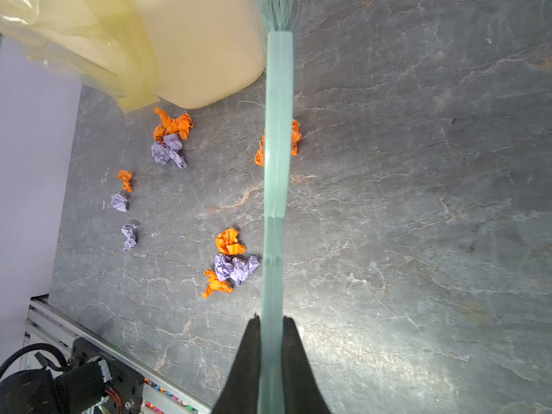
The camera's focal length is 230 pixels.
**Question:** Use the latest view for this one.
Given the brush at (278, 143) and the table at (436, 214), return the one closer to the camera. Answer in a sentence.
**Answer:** The brush sits closer.

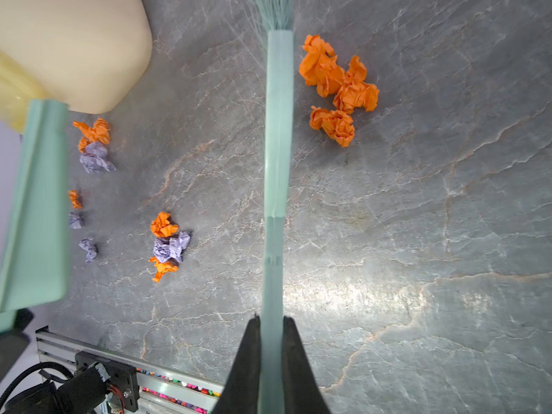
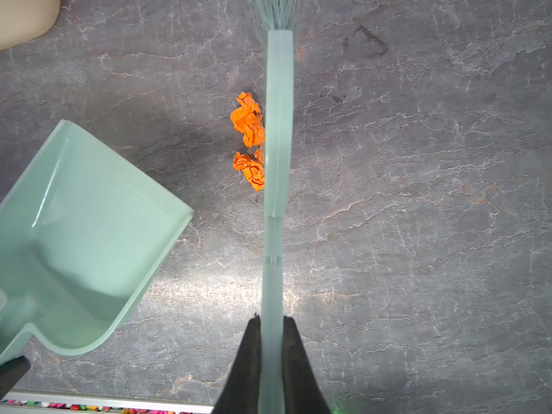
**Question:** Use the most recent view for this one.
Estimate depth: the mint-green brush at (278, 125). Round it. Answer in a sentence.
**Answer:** Its depth is about 3 inches.

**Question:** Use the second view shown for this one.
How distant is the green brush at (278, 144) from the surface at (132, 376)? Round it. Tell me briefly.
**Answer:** Estimated: 20 inches.

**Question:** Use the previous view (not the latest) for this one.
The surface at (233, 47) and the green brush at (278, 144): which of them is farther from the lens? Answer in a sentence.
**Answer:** The surface at (233, 47) is more distant.

